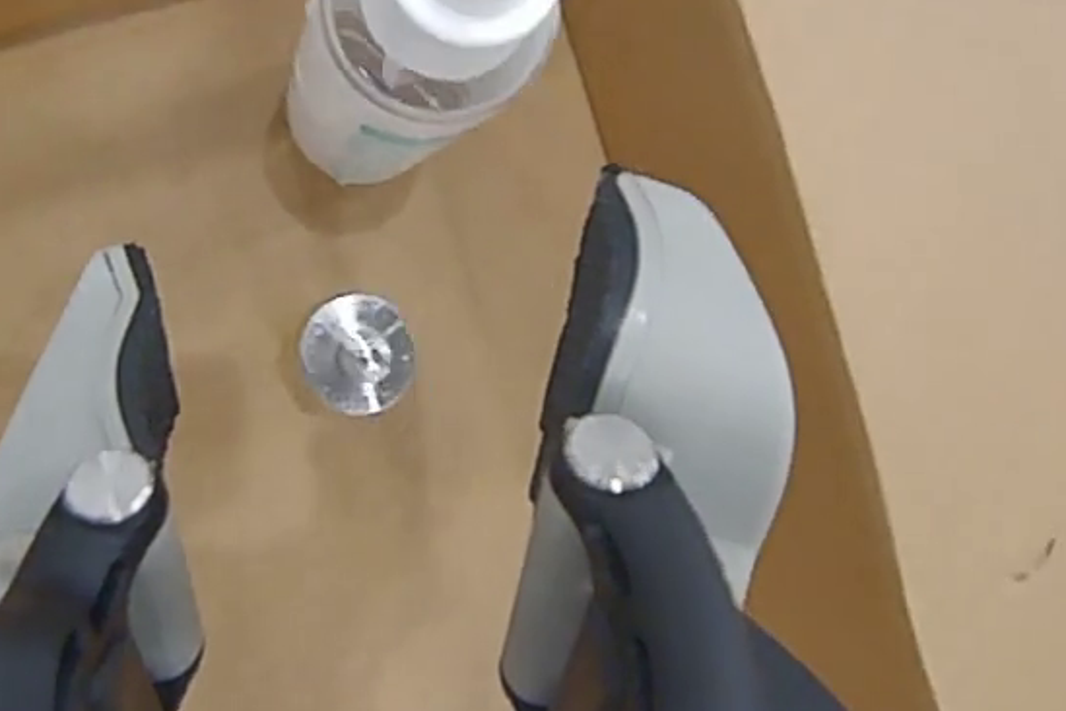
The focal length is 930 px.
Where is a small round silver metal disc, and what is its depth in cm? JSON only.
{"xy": [362, 354], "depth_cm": 22.5}
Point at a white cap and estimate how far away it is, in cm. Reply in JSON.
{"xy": [433, 16], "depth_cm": 12.7}
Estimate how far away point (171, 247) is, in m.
0.231
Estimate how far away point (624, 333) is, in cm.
10.0
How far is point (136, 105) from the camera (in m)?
0.232
